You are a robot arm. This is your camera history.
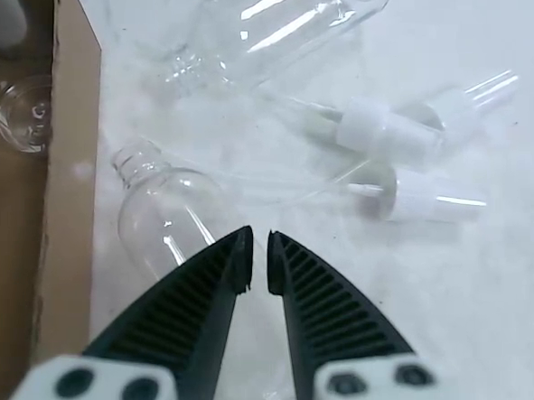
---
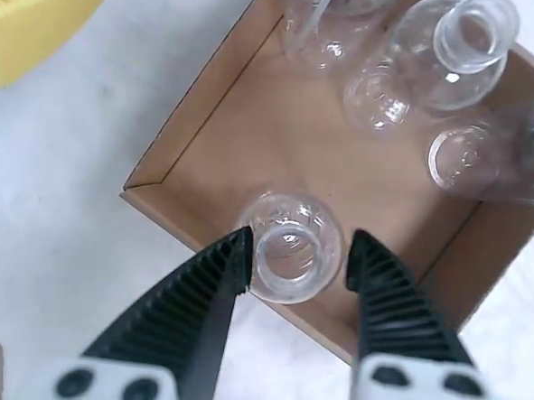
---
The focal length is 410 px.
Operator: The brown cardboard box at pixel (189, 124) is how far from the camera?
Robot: Measured from the camera, the brown cardboard box at pixel (189, 124) is 8 inches away.
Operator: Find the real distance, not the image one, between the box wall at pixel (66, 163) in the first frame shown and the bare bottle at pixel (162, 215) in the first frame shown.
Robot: The direct distance between the box wall at pixel (66, 163) in the first frame shown and the bare bottle at pixel (162, 215) in the first frame shown works out to 2 inches.
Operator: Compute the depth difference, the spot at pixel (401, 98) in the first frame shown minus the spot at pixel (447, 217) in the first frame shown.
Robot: Relative to the spot at pixel (447, 217) in the first frame shown, the spot at pixel (401, 98) in the first frame shown is further back by 1 inch.
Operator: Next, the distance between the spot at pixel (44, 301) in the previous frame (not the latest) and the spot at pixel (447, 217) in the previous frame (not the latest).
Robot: Measured point to point, the spot at pixel (44, 301) in the previous frame (not the latest) and the spot at pixel (447, 217) in the previous frame (not the latest) are 6 inches apart.
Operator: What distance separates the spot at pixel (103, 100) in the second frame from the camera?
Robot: The distance from the camera to the spot at pixel (103, 100) in the second frame is 9 inches.
